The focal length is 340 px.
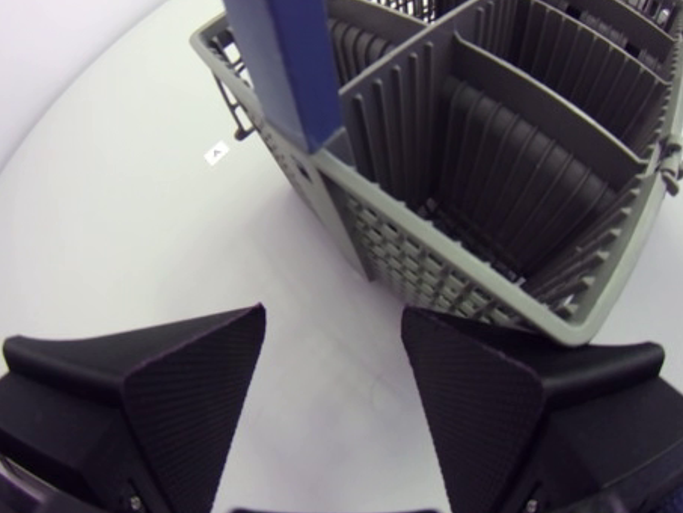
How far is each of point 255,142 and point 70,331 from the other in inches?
8.41

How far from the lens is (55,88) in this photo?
338 mm

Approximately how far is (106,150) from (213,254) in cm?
18.8

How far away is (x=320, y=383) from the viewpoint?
0.554 feet

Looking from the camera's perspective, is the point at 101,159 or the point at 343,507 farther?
the point at 101,159

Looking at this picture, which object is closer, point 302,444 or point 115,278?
point 302,444

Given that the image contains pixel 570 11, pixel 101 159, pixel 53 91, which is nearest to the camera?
pixel 570 11

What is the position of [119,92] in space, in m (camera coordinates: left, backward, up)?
(0.252, -0.295, 0.180)

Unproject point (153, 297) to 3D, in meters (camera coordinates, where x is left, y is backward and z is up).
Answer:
(0.124, -0.202, -0.030)

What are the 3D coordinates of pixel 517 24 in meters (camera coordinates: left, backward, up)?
(-0.085, -0.118, 0.106)

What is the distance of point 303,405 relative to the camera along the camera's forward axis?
16.7 cm

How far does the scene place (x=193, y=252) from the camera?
8.14 inches

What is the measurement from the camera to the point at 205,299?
195 millimetres

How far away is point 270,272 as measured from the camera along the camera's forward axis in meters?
0.194

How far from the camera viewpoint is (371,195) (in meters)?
0.071

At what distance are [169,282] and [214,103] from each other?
153 millimetres

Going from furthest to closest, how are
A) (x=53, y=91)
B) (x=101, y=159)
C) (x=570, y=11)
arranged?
(x=53, y=91) > (x=101, y=159) > (x=570, y=11)

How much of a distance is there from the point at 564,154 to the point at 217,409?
13.4 cm

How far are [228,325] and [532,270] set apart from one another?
13.5 centimetres

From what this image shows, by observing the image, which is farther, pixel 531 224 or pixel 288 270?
pixel 288 270

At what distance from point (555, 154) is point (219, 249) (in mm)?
187

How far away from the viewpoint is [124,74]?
0.308 metres

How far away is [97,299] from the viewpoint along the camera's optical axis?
210mm
